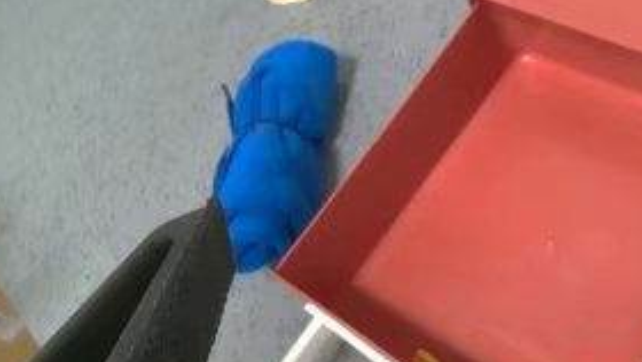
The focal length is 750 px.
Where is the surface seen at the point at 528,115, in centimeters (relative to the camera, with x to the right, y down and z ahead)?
(12.6, -4.0, 44.6)

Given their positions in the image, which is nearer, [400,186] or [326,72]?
[400,186]

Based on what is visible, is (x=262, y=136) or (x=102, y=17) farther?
(x=102, y=17)

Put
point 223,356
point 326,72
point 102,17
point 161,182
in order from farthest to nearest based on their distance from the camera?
point 102,17 > point 161,182 > point 326,72 > point 223,356

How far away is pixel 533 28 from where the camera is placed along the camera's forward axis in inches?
15.94

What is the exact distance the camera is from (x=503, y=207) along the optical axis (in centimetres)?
42.2

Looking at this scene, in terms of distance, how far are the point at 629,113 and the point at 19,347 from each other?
3.671ft

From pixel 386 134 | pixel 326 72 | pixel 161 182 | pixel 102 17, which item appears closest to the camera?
pixel 386 134

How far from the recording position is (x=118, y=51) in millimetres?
718

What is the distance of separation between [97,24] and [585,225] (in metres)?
0.539

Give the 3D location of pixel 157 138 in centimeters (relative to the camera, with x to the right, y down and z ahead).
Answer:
(-12.5, -3.1, 62.1)

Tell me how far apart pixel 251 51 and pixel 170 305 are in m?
0.532

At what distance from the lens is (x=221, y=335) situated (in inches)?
18.94

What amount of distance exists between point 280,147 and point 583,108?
0.604 feet

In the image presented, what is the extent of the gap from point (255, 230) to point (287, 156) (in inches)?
2.05

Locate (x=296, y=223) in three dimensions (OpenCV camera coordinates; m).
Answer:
(-0.013, 0.026, 0.457)

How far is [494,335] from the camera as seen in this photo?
0.384 meters

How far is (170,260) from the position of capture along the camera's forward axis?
10.8 centimetres

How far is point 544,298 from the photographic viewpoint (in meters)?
0.380

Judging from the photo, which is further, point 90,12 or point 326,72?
point 90,12

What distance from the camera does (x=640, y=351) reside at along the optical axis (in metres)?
0.338

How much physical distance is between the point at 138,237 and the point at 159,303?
0.484 meters

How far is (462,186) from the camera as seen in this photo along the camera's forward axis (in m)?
0.444
